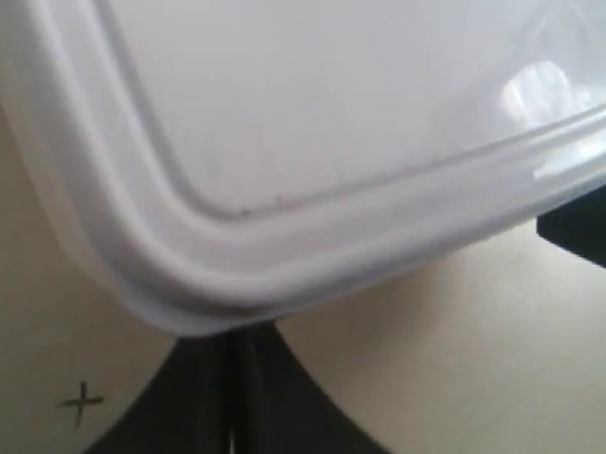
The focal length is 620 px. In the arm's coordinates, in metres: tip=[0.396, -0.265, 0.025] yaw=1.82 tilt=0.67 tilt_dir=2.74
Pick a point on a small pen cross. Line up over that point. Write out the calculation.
Small pen cross: pixel (82, 401)
Going straight down, the gripper lands at: (156, 333)
Offset right in the image ≈ -0.018 m
Offset up in the image ≈ -0.015 m
Image right, in the arm's axes = (cos(yaw), sin(yaw)) = (cos(1.82), sin(1.82)) = (-0.247, 0.969)
Image up, in the arm's axes = (-sin(yaw), cos(yaw)) = (-0.969, -0.247)
Move = offset right · image right + offset up · image up = -0.018 · (-0.247, 0.969) + (-0.015) · (-0.969, -0.247) = (0.019, -0.014) m
Goal = tip + move = (0.396, -0.265) + (0.019, -0.014) = (0.415, -0.279) m
Distance to move = √(0.019² + (-0.014)²) = 0.024 m
Lined up before the move (within 0.02 m)? 0.024 ≥ 0.02, so no
